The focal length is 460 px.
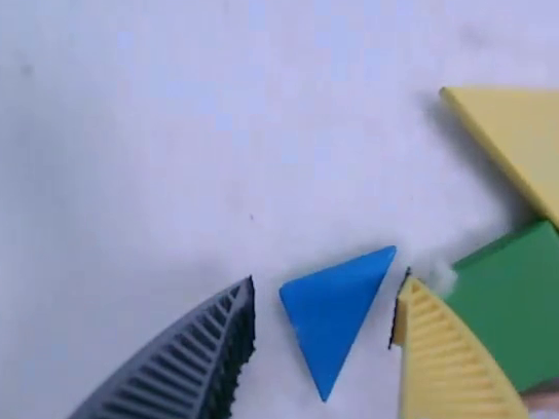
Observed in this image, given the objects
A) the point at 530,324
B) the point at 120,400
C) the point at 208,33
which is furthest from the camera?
the point at 208,33

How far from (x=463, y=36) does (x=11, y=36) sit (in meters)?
0.139

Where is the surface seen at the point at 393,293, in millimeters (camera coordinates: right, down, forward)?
(32, 24, 132)

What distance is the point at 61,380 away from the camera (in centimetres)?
15.7

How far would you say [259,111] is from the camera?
13.6 centimetres

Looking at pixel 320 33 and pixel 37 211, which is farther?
pixel 37 211

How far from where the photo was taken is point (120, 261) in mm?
149

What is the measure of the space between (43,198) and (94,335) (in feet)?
0.157

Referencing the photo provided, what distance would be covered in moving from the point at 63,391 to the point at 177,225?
7.1 cm

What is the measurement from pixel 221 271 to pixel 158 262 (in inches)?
0.82

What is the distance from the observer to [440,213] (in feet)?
0.419

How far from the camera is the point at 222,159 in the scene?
0.458 ft

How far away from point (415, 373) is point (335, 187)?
5.8cm

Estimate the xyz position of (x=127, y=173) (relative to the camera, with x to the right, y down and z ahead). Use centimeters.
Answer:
(-4.8, -1.1, 14.6)

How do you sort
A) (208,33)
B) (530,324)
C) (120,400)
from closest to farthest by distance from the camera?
(120,400) → (530,324) → (208,33)

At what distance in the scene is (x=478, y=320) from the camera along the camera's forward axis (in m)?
0.120

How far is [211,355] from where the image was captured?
9.7 centimetres

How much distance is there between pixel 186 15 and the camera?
5.47 inches

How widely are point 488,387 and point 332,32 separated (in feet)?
0.317

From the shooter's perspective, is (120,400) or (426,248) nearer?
(120,400)

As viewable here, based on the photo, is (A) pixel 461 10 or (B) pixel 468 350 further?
(A) pixel 461 10

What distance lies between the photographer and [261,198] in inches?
5.43

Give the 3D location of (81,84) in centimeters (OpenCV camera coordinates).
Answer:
(-6.2, -3.9, 14.8)
